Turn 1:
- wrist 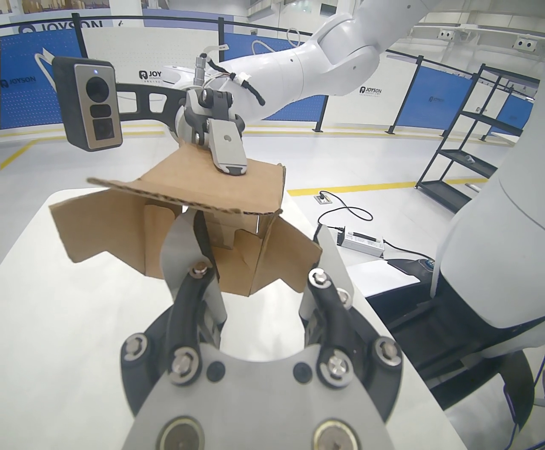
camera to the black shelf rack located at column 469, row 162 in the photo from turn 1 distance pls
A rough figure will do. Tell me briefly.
It's roughly 1.6 metres from the lens.
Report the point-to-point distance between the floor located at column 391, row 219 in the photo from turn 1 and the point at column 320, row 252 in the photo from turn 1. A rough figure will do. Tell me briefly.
Close to 1.8 metres.
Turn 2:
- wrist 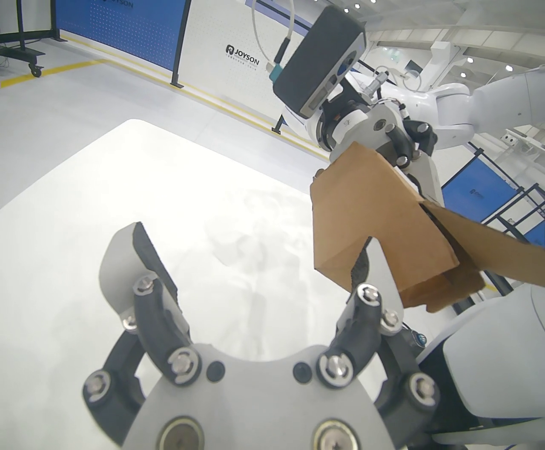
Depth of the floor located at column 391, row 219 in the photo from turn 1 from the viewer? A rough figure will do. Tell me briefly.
1.6 metres or so.
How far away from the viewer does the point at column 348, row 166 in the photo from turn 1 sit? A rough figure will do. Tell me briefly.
It's roughly 2.2 metres from the lens.
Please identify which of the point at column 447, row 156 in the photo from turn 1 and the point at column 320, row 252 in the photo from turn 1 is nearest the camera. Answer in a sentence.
That would be the point at column 320, row 252 in the photo from turn 1.
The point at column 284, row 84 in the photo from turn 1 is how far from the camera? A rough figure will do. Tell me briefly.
Around 0.3 metres.
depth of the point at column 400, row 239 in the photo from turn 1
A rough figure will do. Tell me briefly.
1.4 metres from the camera.
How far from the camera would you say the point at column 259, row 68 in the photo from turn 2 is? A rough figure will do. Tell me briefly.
About 2.4 metres from the camera.
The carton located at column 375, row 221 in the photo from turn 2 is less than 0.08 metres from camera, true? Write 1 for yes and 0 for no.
0
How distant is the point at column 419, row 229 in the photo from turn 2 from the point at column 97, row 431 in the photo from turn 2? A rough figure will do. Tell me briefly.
0.3 metres
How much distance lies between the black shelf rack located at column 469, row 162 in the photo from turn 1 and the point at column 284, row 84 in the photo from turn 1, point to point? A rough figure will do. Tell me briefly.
That's roughly 2.2 metres.
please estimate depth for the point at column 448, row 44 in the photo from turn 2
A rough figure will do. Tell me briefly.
I'd estimate 3.5 metres.
